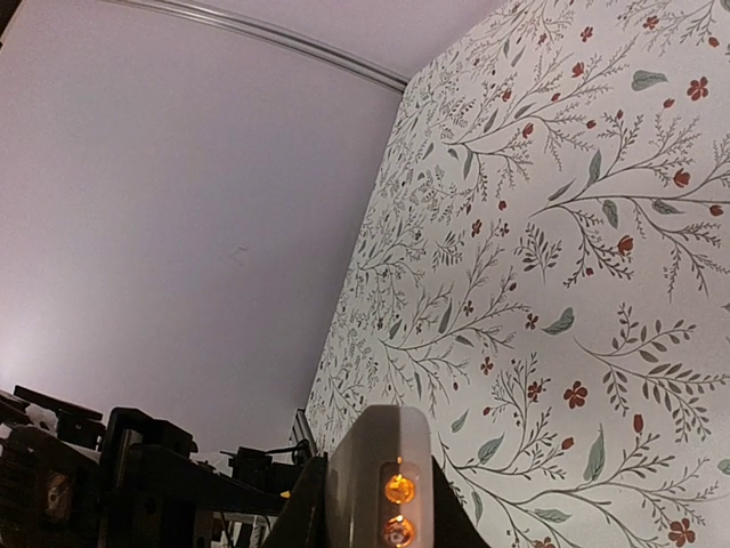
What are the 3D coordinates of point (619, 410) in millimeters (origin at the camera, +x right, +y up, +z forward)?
(135, -73, 169)

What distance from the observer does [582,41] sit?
26.1cm

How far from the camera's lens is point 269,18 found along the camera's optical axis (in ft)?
2.140

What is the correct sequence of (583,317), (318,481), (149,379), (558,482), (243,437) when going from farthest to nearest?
(243,437)
(149,379)
(583,317)
(558,482)
(318,481)

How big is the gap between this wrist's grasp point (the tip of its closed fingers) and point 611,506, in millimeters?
154

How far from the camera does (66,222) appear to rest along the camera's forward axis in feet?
1.991

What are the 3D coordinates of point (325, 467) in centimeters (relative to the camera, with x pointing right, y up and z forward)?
(-1.0, -4.6, 8.4)

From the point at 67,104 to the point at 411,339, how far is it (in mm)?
794

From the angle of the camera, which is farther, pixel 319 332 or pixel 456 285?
pixel 319 332

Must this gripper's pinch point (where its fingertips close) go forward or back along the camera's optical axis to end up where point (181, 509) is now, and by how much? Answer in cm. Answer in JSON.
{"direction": "forward", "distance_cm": 5.2}

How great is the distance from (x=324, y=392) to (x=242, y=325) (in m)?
0.216

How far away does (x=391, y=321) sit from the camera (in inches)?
18.93

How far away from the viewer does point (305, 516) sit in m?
0.066

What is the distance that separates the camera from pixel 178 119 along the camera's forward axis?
2.170 feet

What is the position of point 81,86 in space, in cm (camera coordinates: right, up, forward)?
(-58.3, 38.1, 58.4)

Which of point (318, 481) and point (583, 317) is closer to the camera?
point (318, 481)

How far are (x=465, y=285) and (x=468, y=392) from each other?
3.87 inches

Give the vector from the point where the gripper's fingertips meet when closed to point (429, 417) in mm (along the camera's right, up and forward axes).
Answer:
(57, -81, 248)

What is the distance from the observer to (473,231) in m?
0.363

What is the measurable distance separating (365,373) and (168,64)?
69.6 centimetres

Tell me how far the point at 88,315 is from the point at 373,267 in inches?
22.59

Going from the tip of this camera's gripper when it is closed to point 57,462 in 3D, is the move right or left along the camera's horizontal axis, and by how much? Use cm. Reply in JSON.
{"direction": "left", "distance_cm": 9.3}

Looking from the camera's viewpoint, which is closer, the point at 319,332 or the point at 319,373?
the point at 319,373

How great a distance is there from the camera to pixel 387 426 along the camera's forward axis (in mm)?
71

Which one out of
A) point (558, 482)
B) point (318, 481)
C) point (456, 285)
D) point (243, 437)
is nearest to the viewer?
point (318, 481)

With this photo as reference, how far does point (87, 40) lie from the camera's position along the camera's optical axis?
1.875ft

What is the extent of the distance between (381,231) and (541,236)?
369 millimetres
